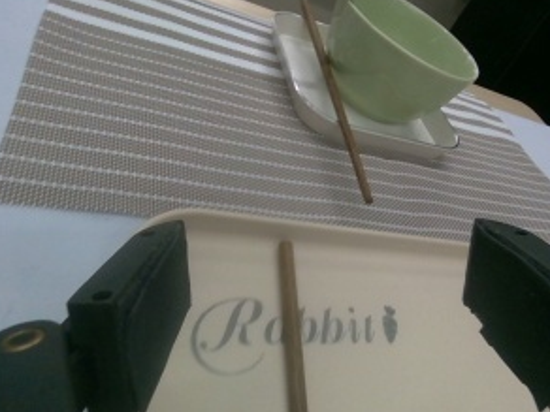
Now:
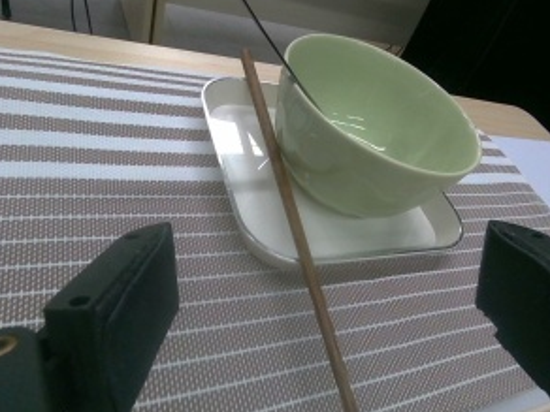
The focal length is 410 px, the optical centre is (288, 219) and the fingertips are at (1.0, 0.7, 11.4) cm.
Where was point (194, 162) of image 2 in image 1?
[263, 63]
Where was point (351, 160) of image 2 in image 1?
[383, 59]
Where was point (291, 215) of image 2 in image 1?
[333, 95]
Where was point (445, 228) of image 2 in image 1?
[443, 138]
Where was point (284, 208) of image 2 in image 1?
[329, 93]
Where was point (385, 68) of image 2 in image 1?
[413, 18]
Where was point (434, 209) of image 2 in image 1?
[434, 123]
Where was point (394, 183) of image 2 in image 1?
[412, 82]
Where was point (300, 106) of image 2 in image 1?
[351, 16]
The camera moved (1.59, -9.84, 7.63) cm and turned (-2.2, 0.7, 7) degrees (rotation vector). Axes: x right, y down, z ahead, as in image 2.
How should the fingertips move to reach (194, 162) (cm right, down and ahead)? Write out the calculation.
Match in image 1: (263, 63)
Lens distortion: small
Corrected for the turn = (263, 63) rotated by (2.2, -0.7, -7) degrees = (237, 49)
Shift in y = 49 - 162 = -113 px
Pixels from centre = 49 - 219 = -170 px
Depth = (focal length * move down - pixels from centre * move ahead) / shift = (410 * (-9.84) - (-170) * 7.63) / (-113) = (-4034.4 - (-1297.1)) / (-113) = -2737.3 / (-113) = 24.2 cm
Right of the camera = (x - centre x) * depth / focal length = (194 - 288) * 24.2 / 410 = -5.5 cm
Down from the camera = (y - centre y) * depth / focal length = (162 - 219) * 24.2 / 410 = -3.4 cm
From the fingertips = (right, down, depth) - fingertips = (-5.5, -3.4, 24.2) - (1.0, 0.7, 11.4) = (-6.5, -4.1, 12.8) cm
Is that point where the fingertips would close? no
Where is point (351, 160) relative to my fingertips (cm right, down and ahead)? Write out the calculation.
Match in image 1: (383, 59)
Lens distortion: small
Corrected for the turn = (383, 59) rotated by (2.2, -0.7, -7) degrees = (358, 31)
Shift in y = 31 - 160 = -129 px
Pixels from centre = 31 - 219 = -188 px
Depth = (focal length * move down - pixels from centre * move ahead) / shift = (410 * (-9.84) - (-188) * 7.63) / (-129) = (-4034.4 - (-1434.44)) / (-129) = -2599.96 / (-129) = 20.2 cm
Right of the camera = (x - centre x) * depth / focal length = (351 - 288) * 20.2 / 410 = 3.1 cm
Down from the camera = (y - centre y) * depth / focal length = (160 - 219) * 20.2 / 410 = -2.9 cm
From the fingertips = (right, down, depth) - fingertips = (3.1, -2.9, 20.2) - (1.0, 0.7, 11.4) = (2.1, -3.6, 8.8) cm
Is that point where the fingertips would close? no
